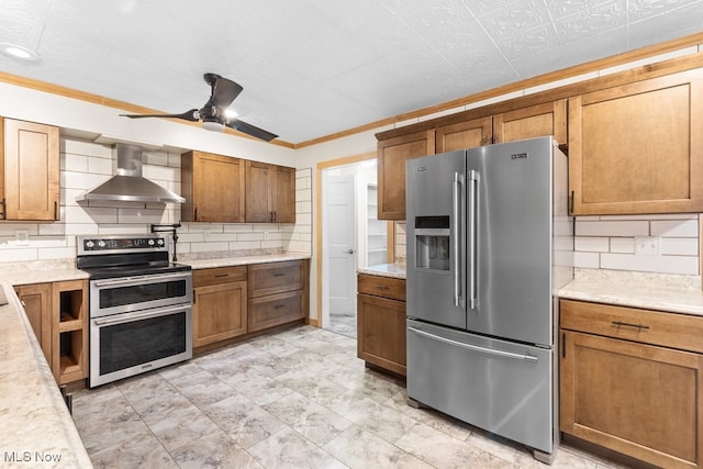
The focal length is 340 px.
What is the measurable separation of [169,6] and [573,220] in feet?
9.34

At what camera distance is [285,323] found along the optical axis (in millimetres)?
4195

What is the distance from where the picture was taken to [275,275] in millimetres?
4047

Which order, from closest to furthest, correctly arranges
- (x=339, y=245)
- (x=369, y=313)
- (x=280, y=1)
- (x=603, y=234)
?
(x=280, y=1)
(x=603, y=234)
(x=369, y=313)
(x=339, y=245)

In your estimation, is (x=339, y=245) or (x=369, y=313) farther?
(x=339, y=245)

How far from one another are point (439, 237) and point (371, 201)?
3.24 metres

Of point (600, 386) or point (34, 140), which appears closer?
point (600, 386)

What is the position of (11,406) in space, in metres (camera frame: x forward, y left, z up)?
(0.64, 0.65, -0.33)

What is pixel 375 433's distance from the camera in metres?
2.12

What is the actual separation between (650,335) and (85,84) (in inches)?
162

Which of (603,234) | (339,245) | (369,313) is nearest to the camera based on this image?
(603,234)

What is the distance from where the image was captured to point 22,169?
101 inches

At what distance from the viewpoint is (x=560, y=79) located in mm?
2514

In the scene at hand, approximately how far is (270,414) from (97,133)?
2.76m

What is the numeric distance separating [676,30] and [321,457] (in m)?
3.21

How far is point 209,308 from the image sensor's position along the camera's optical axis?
11.2 ft

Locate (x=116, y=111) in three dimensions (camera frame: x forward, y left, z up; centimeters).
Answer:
(304, 211, 111)

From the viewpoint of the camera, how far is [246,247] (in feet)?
14.3

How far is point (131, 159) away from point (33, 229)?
0.96 meters

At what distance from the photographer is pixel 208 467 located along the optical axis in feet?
6.00

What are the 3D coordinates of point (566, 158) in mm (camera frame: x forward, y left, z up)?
(2146, -1364, 481)

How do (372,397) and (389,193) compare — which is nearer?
(372,397)

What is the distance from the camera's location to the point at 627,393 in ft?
5.80
